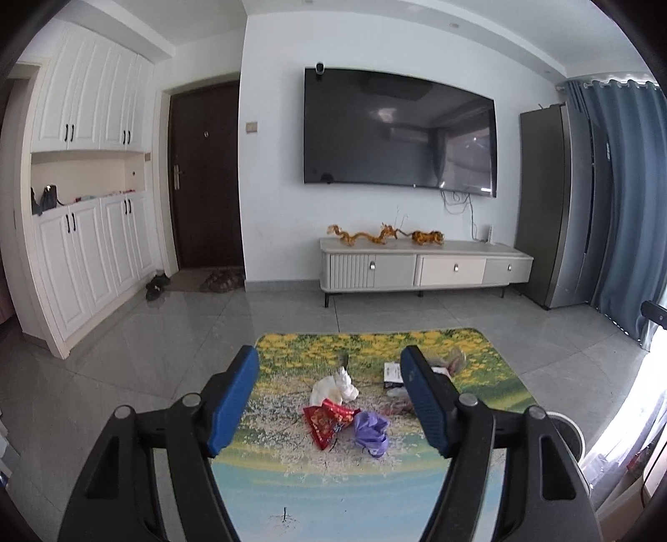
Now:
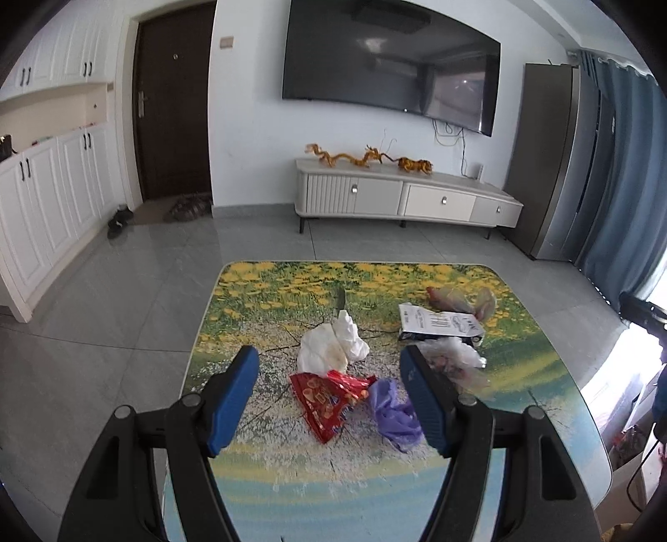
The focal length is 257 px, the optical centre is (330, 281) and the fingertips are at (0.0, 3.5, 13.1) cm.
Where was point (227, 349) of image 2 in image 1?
[261, 391]
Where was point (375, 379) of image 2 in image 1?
[359, 410]
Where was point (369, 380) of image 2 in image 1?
[355, 411]
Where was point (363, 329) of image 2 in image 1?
[358, 381]
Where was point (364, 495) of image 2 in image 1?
[345, 484]
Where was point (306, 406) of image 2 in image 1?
[312, 427]
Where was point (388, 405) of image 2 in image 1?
[367, 426]
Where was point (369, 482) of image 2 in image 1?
[350, 477]
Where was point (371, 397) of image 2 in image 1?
[355, 421]
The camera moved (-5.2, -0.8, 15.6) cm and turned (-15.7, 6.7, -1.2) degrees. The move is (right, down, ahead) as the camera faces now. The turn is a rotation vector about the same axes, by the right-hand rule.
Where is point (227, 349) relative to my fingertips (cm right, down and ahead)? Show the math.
In image 1: (261, 391)
Lens distortion: too large to triangulate
Depth ≈ 31.0 cm
Right of the camera ≈ -13.5 cm
Down from the camera ≈ 9.0 cm
From the fingertips = (right, down, depth) − fingertips = (-13.5, 9.0, 31.0) − (0.0, 3.5, 13.1) = (-13.5, 5.5, 17.9) cm
Between the fingers? no
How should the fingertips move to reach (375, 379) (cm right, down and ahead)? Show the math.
In image 1: (359, 410)
Lens distortion: small
Corrected for the turn = (359, 410) rotated by (15.7, -6.7, 1.2) degrees = (326, 330)
Disparity in x = 326 − 375 = -49 px
Pixels from centre = 326 − 330 = -4 px
Depth = (focal length × move right − pixels from centre × move ahead) / disparity = (257 × (-5.2) − (-4) × 15.6) / (-49) = (-1336.4 − (-62.4)) / (-49) = -1274 / (-49) = 26.0 cm
Right of the camera ≈ 4.9 cm
Down from the camera ≈ 10.6 cm
From the fingertips = (right, down, depth) − fingertips = (4.9, 10.6, 26.0) − (0.0, 3.5, 13.1) = (4.9, 7.1, 12.9) cm
Between the fingers? no
